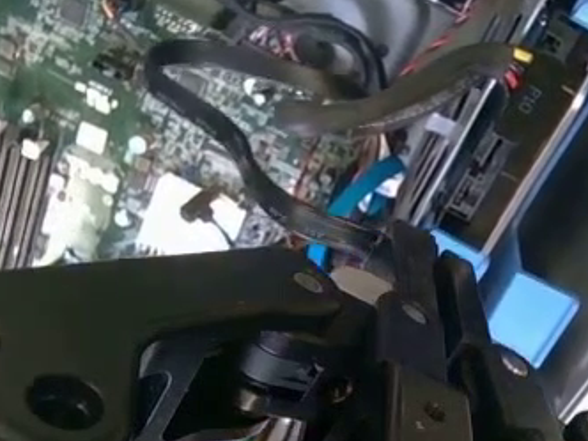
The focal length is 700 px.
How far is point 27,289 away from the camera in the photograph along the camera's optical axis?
8.7 centimetres

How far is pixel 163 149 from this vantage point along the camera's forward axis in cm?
35.8

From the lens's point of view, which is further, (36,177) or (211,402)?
(36,177)

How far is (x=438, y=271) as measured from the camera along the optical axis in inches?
5.58

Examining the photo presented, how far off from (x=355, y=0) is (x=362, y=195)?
0.115 m

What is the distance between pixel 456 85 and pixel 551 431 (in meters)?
0.103

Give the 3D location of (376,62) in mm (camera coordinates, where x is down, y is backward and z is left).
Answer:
(-70, -321, -38)

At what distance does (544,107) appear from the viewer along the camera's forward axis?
18.1 centimetres

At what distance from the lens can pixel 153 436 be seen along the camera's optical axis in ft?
0.330

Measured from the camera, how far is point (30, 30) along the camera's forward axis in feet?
1.159

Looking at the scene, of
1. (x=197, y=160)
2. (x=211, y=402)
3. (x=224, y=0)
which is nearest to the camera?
(x=211, y=402)

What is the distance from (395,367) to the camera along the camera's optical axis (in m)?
0.097

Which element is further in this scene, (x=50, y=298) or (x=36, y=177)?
(x=36, y=177)

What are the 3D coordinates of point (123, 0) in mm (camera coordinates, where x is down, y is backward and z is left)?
(-94, -330, 73)

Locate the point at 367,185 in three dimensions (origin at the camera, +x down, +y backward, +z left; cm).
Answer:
(-1.2, -24.8, -2.6)

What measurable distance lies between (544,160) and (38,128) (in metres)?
0.265

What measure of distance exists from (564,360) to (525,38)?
105 millimetres

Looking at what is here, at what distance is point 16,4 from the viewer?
351 mm

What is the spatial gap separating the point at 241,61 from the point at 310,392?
0.237 m

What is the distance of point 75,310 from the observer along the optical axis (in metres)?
0.087

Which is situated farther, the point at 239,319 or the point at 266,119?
the point at 266,119

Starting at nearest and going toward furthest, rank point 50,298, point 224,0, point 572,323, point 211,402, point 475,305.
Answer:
point 50,298 < point 211,402 < point 475,305 < point 572,323 < point 224,0

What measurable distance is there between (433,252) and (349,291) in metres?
0.028
